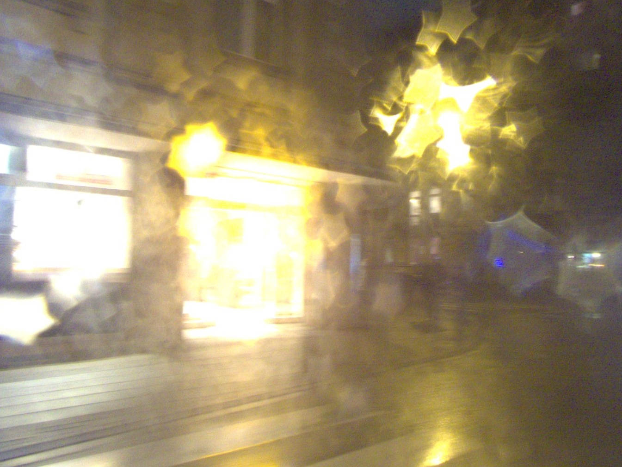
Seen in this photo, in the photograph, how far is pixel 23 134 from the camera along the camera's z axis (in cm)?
622

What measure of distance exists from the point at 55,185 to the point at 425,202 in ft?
105

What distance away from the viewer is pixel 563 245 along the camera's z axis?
2751 cm

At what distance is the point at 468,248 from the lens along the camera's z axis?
32.7 m

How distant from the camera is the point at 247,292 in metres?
12.7

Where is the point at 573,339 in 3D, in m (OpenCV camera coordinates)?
(5.08, 1.99, 9.11)

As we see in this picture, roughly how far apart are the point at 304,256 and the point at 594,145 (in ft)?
76.5

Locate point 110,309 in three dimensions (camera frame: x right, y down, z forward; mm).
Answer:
(-3125, 1127, 6858)

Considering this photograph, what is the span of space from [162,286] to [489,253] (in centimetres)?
2211

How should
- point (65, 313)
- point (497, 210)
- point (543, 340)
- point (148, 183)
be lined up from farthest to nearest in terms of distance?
point (497, 210), point (543, 340), point (148, 183), point (65, 313)

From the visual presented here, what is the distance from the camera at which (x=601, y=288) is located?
2549cm

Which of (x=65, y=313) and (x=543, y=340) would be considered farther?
(x=543, y=340)

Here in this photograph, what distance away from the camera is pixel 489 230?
31214 millimetres

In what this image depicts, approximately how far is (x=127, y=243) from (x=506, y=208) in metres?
28.1

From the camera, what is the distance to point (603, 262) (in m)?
25.7

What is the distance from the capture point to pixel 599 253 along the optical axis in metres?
26.0

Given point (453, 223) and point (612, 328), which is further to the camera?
point (453, 223)

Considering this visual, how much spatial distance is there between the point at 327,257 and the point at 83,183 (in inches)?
194

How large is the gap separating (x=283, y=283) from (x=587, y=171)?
62.1 feet

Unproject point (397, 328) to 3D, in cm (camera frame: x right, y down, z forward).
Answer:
(181, 194, 965)

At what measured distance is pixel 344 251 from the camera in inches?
392

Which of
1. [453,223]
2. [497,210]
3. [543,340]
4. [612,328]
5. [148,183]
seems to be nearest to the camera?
[148,183]

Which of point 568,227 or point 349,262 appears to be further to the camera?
point 568,227
